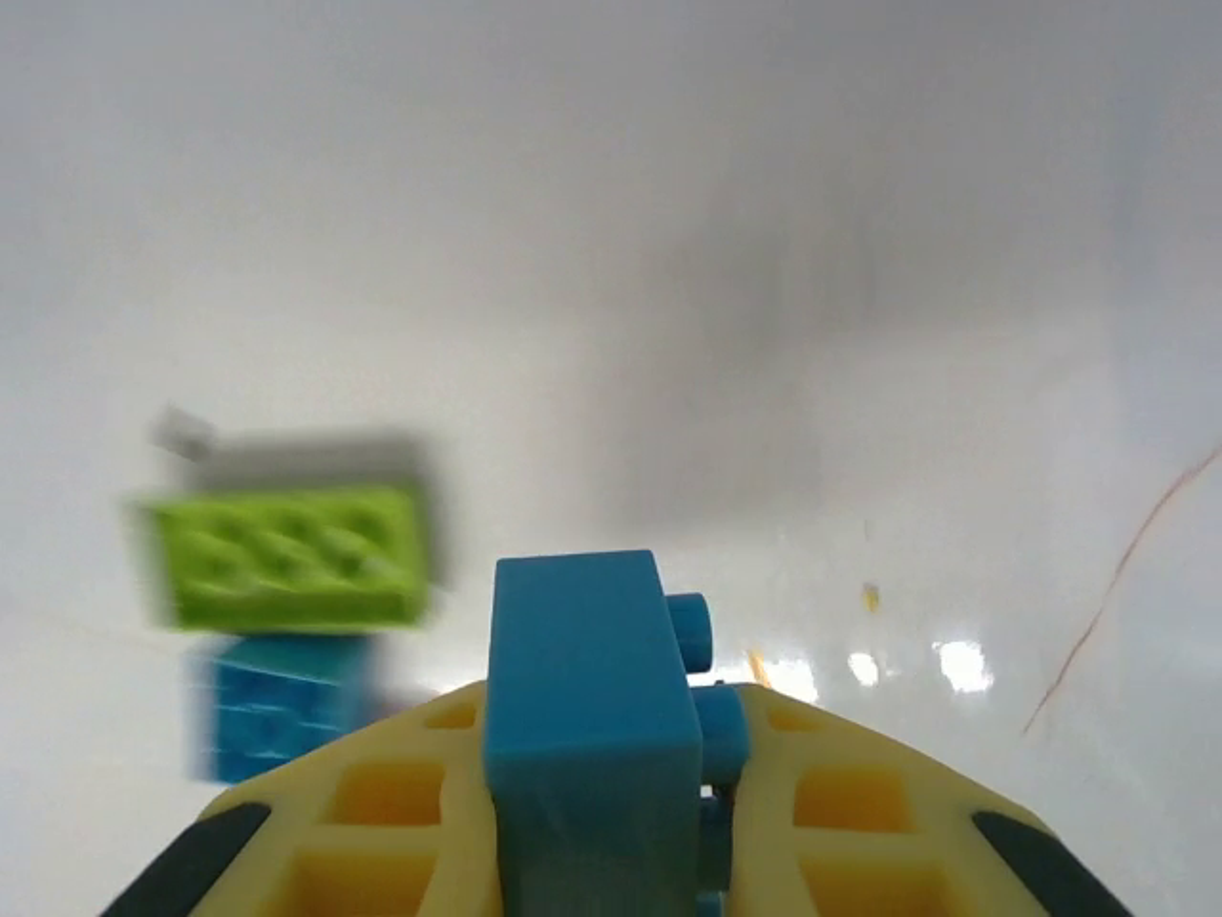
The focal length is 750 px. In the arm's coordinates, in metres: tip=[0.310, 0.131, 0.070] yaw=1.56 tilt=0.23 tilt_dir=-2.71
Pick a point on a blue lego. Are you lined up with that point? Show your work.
Blue lego: at (291, 692)
Spot straight below the gripper: (618, 726)
Error right in the image ≈ -0.078 m
Error up in the image ≈ -0.035 m (as if seen from straight overhead; perspective puts the point's pixel above the landing spot)
Image right, in the arm's axes = (cos(yaw), sin(yaw)) = (cos(1.56), sin(1.56)) = (0.011, 1.000)
Image up, in the arm's axes = (-sin(yaw), cos(yaw)) = (-1.000, 0.011)
Move = error right · image right + error up · image up = -0.078 · (0.011, 1.000) + (-0.035) · (-1.000, 0.011) = (0.034, -0.078) m
Goal = tip + move = (0.310, 0.131) + (0.034, -0.078) = (0.344, 0.053) m
Distance to move = √(0.034² + (-0.078)²) = 0.085 m
Lined up (within 0.02 m)? 0.085 ≥ 0.02, so no
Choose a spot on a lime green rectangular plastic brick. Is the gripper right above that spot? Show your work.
Lime green rectangular plastic brick: at (325, 562)
Spot straight below the gripper: (618, 726)
Error right in the image ≈ -0.070 m
Error up in the image ≈ -0.008 m (as if seen from straight overhead; perspective puts the point's pixel above the landing spot)
Image right, in the arm's axes = (cos(yaw), sin(yaw)) = (cos(1.56), sin(1.56)) = (0.011, 1.000)
Image up, in the arm's axes = (-sin(yaw), cos(yaw)) = (-1.000, 0.011)
Move = error right · image right + error up · image up = -0.070 · (0.011, 1.000) + (-0.008) · (-1.000, 0.011) = (0.007, -0.070) m
Goal = tip + move = (0.310, 0.131) + (0.007, -0.070) = (0.317, 0.061) m
Distance to move = √(0.007² + (-0.070)²) = 0.070 m
Lined up (within 0.02 m)? 0.070 ≥ 0.02, so no
